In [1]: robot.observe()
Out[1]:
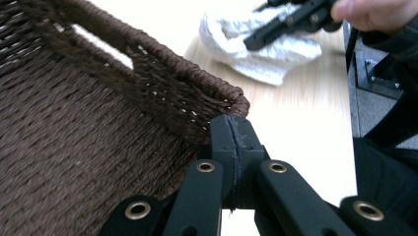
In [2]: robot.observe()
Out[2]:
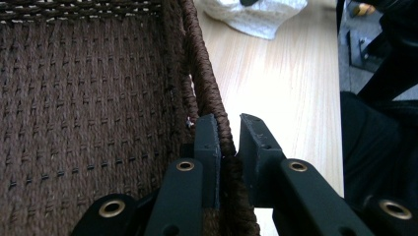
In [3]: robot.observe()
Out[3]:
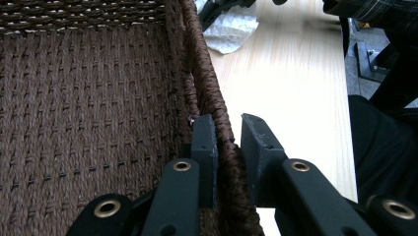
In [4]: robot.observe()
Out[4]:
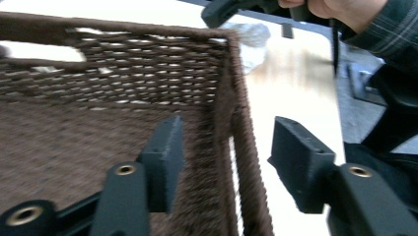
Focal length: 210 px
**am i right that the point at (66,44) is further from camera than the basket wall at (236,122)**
yep

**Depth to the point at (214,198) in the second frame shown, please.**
Roughly 80 millimetres.

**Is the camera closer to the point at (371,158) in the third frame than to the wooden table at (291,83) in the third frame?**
nope

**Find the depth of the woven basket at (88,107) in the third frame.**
Roughly 221 millimetres.

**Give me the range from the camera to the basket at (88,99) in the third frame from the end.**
I'd estimate 222 millimetres.

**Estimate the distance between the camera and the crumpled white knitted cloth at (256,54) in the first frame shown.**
About 240 millimetres.

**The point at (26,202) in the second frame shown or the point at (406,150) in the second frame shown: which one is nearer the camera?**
Should be the point at (26,202) in the second frame shown.

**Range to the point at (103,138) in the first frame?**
The camera is 224 millimetres from the point at (103,138) in the first frame.

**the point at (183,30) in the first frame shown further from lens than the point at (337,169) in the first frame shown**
yep

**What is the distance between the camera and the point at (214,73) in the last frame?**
It's about 239 millimetres away.

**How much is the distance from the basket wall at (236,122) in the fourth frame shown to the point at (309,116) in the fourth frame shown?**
~186 millimetres

